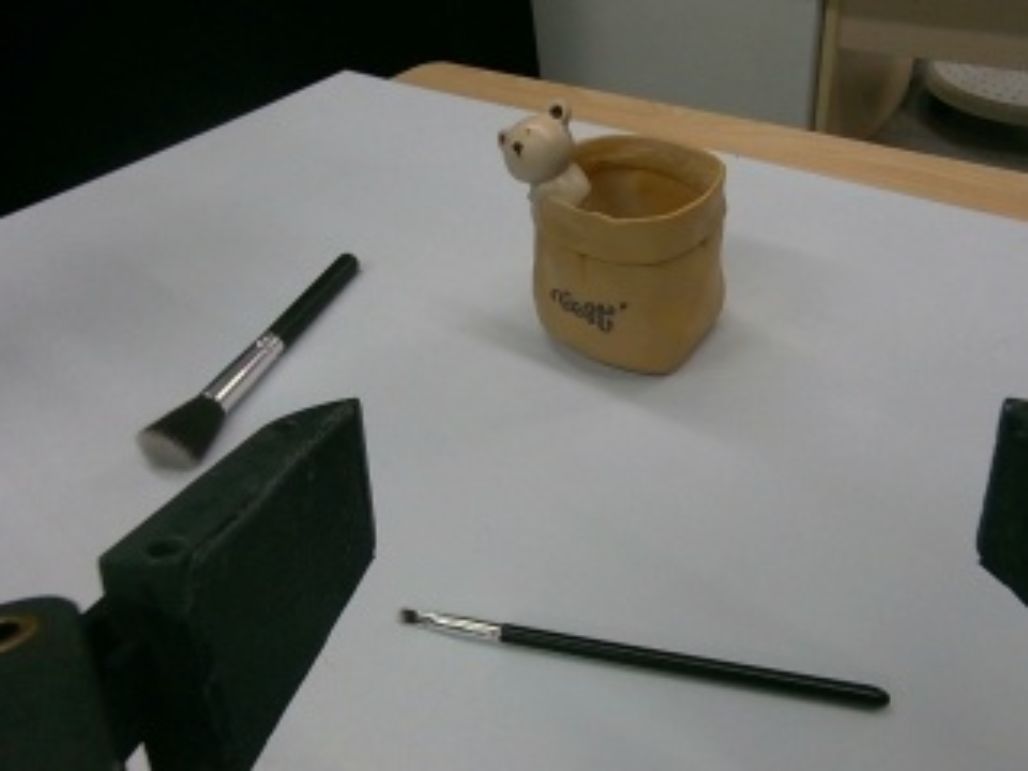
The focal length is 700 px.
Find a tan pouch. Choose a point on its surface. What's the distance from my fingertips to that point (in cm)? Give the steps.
Where the fingertips would meet: pixel (667, 425), depth ≈ 11.2 cm
Tan pouch: pixel (631, 290), depth ≈ 26.9 cm
Ahead = object depth - fingertip depth = 26.9 - 11.2 = 15.7 cm
Right of the fingertips ≈ -0.1 cm
Down from the fingertips ≈ -4.3 cm
Straight-line distance = √(ahead² + right² + down²) = √(15.7² + (-0.1)² + (-4.3)²) = 16.3 cm
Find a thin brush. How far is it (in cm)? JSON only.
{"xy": [175, 441], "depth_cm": 27.8}
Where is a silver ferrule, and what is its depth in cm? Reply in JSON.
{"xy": [242, 374], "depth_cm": 31.6}
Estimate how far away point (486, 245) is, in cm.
39.2
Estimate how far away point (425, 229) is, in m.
0.412
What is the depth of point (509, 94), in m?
0.604
